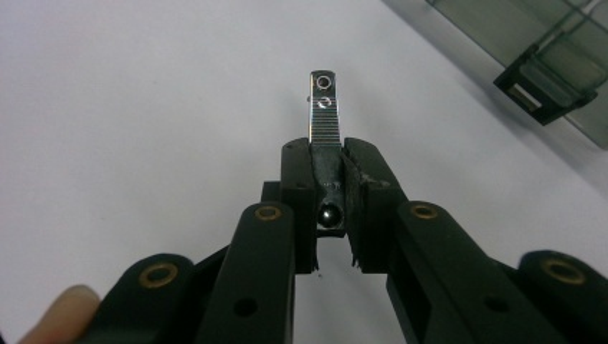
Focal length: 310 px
I want the one farther from the camera, the spot at (x=557, y=108) or the spot at (x=72, y=85). spot at (x=72, y=85)
From where this photo was taken, how far away is the dark latch at (x=538, y=89) in meters? Digits only. 0.113
Pick the farther one: the spot at (x=177, y=182) or the spot at (x=102, y=311). spot at (x=177, y=182)
Which is the more faraway one, the spot at (x=506, y=23) or the spot at (x=234, y=80)? spot at (x=234, y=80)
Estimate the camera's range to the spot at (x=347, y=23). In meters, please. Digits only. 0.146
